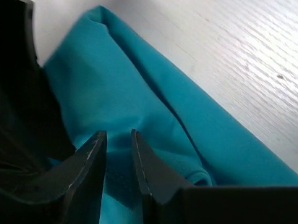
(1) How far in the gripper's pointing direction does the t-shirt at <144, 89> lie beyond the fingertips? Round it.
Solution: Roughly 3 cm.
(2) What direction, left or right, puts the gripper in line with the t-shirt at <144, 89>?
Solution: Pretty sure it's right.
